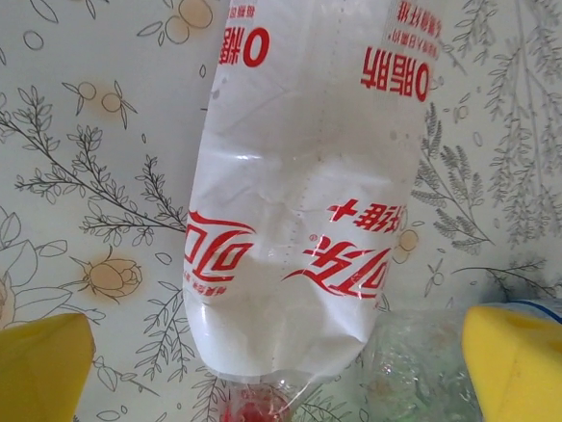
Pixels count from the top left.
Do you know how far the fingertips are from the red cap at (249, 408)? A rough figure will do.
10 cm

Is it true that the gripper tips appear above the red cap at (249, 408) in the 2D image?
yes

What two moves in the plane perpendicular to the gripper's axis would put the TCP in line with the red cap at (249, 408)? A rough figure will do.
left by 1 cm; down by 9 cm

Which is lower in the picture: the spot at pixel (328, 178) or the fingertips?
the fingertips

